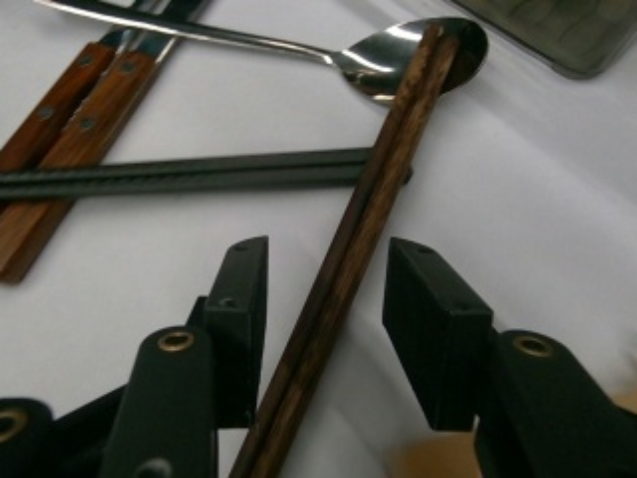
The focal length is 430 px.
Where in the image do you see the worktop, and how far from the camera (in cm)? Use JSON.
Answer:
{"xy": [560, 200], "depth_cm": 14.1}

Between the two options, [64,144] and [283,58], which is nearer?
[64,144]

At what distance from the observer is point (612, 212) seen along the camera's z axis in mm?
138

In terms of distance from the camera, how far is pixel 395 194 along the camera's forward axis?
136 mm

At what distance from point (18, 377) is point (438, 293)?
0.124m

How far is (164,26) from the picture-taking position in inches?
6.61

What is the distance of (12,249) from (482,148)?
0.155 metres

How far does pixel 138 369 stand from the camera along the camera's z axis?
0.058 metres

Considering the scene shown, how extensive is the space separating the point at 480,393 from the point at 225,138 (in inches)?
4.65

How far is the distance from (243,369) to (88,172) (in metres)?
0.099

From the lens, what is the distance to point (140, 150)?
153 mm

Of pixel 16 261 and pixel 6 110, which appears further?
pixel 6 110

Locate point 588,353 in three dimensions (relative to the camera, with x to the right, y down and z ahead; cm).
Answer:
(7.2, 3.1, 12.2)

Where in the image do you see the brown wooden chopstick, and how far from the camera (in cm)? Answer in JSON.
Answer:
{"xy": [361, 226], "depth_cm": 13.2}

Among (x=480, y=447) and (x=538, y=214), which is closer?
(x=480, y=447)

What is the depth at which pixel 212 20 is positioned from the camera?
177mm

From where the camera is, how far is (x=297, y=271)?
13.3 cm

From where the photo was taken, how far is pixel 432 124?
15.3 centimetres

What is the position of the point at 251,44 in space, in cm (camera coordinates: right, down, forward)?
(-2.6, -7.6, 16.7)
